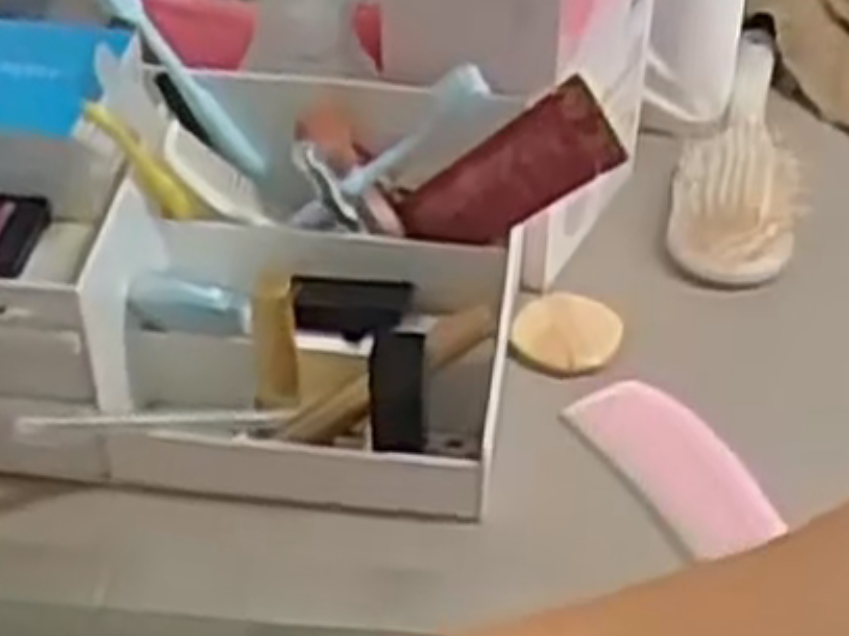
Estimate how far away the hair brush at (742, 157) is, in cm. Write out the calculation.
Edges: (756, 27), (721, 288)
Physical size across the line of sight ≈ 13.9 cm
Size in pixels = √((756 − 721)² + (288 − 27)²) = 263 px
Focal length ≈ 1580 px
Distance = focal length × physical size / size in pixels = 1580 × 13.9 / 263 = 83.5 cm
